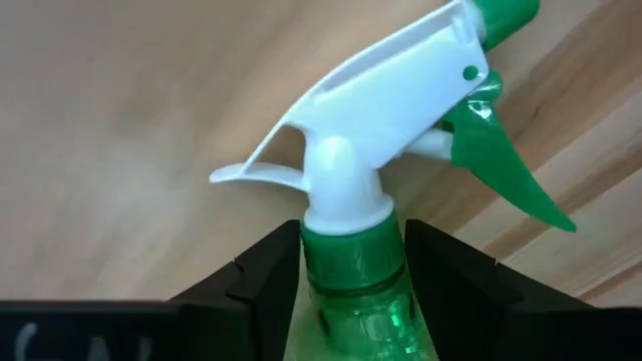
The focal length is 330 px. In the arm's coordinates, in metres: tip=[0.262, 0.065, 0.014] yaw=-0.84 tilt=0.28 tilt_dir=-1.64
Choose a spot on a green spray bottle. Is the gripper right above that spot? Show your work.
Green spray bottle: at (376, 217)
Spot straight below the gripper: (353, 240)
Error right in the image ~ 0.003 m
Error up in the image ~ 0.018 m
Image right, in the arm's axes = (cos(yaw), sin(yaw)) = (cos(-0.84), sin(-0.84)) = (0.667, -0.745)
Image up, in the arm's axes = (-sin(yaw), cos(yaw)) = (0.745, 0.667)
Move = error right * image right + error up * image up = 0.003 * (0.667, -0.745) + 0.018 * (0.745, 0.667) = (0.015, 0.010) m
Goal = tip + move = (0.262, 0.065) + (0.015, 0.010) = (0.277, 0.075) m
Length of the move = sqrt(0.015**2 + 0.010**2) = 0.018 m
Lined up (within 0.02 m)? 0.018 < 0.02, so yes
